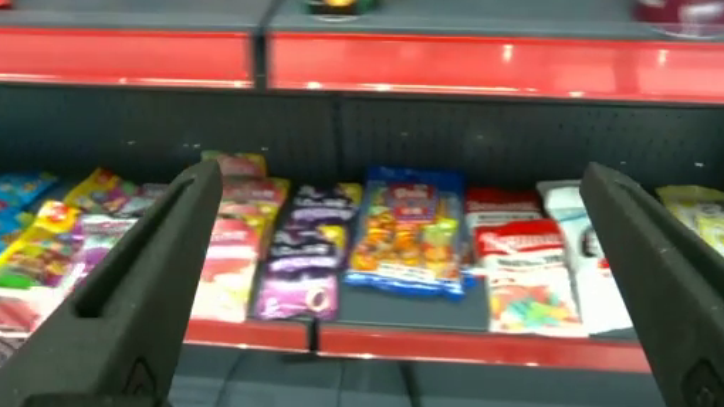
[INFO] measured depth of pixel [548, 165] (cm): 76.2
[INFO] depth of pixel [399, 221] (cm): 70.0
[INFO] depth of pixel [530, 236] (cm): 66.8
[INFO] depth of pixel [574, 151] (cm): 74.0
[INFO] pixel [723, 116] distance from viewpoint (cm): 68.3
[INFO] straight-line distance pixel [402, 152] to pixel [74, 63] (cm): 50.1
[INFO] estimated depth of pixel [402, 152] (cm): 76.7
